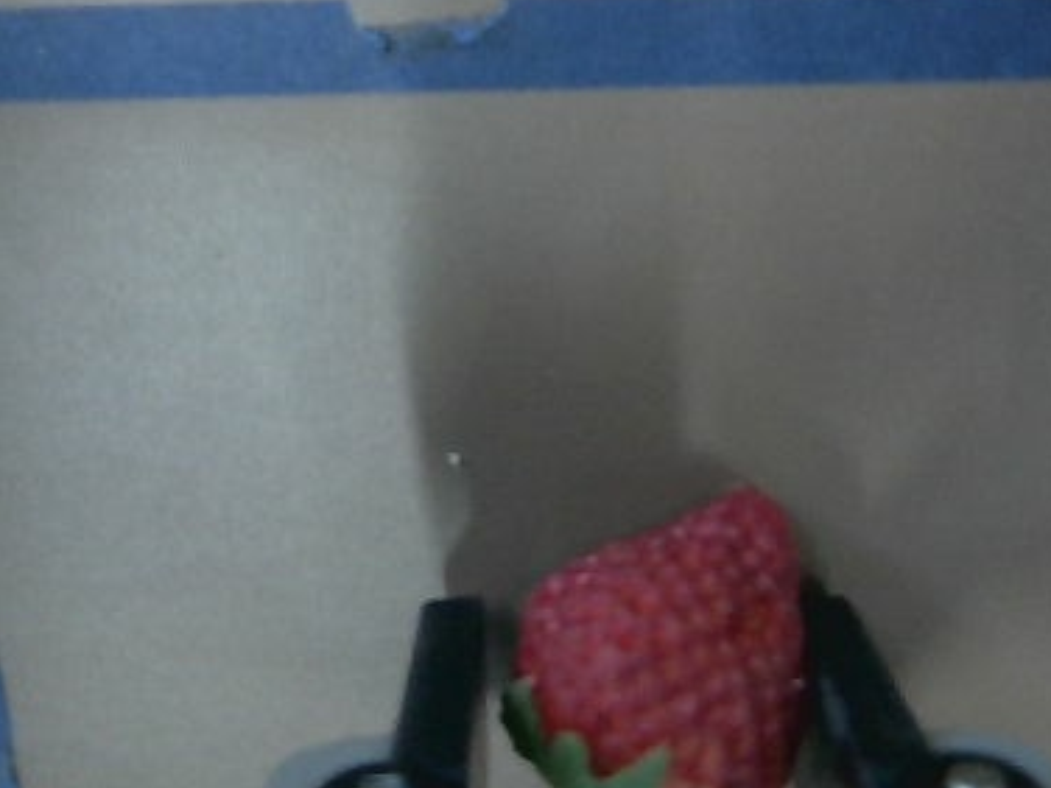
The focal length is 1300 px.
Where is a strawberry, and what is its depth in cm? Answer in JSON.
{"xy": [666, 672], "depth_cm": 13.1}
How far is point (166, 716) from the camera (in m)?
0.161
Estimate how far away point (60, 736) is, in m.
0.162
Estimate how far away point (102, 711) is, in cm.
16.1
